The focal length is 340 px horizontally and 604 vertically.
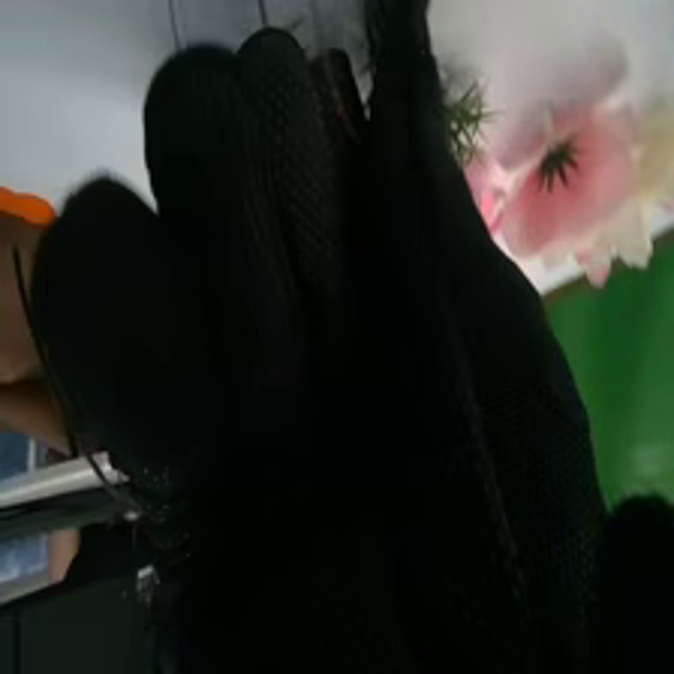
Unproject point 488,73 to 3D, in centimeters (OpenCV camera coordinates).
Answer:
(5.5, -5.5, 12.6)

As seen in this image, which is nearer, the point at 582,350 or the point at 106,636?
the point at 106,636

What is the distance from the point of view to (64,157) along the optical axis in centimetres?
11.4

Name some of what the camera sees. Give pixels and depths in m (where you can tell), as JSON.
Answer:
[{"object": "pink flower", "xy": [570, 170], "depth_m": 0.141}, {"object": "small green sprig", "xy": [464, 115]}]

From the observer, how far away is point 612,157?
0.451 feet

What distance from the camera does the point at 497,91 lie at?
0.134 m

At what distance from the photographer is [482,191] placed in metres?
0.168

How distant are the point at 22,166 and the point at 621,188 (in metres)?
0.224

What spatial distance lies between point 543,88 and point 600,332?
46.90 inches

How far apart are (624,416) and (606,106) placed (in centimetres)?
117.9

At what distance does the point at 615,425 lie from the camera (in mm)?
1051

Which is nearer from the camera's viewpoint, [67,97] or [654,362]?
[67,97]

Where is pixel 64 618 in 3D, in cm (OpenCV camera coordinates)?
(-44.7, 25.9, 54.7)

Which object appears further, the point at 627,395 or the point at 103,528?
the point at 627,395

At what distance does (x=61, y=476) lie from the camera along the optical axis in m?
0.536

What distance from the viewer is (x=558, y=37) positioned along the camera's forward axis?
0.120m

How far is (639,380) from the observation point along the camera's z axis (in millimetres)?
998

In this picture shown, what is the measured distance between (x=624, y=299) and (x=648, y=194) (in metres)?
1.105
